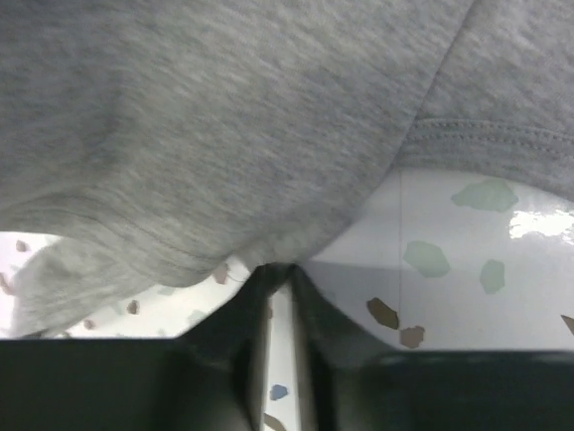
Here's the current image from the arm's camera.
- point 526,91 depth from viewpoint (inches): 4.1
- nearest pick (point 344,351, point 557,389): point 557,389
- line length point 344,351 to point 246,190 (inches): 3.0
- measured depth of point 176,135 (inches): 5.4
